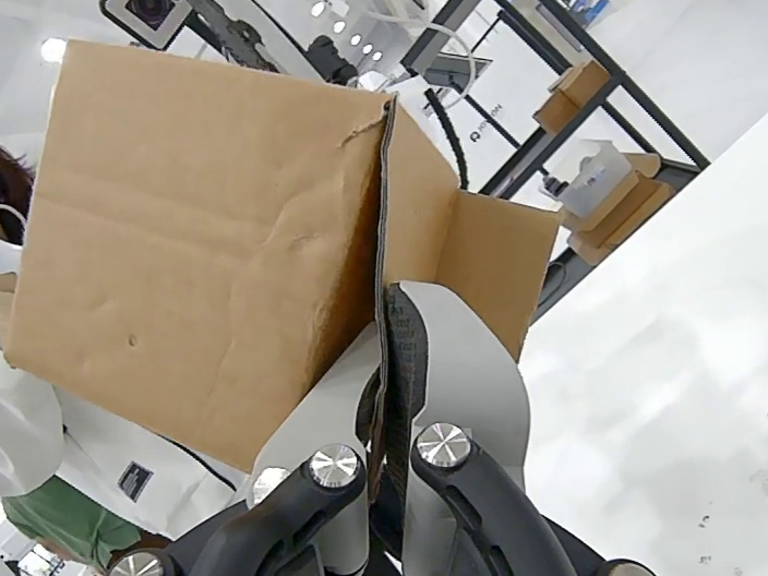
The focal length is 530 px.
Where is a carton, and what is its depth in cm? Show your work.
Location: (214, 219)
Endpoints: (229, 464), (324, 85)
Size in pixels = √((324 - 229)² + (464 - 85)²) = 391 px
True size ≈ 9.5 cm
Distance = focal length × true size / size in pixels = 530 × 9.5 / 391 = 12.9 cm
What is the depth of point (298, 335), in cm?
13.0
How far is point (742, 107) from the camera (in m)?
2.007
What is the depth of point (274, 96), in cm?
13.2
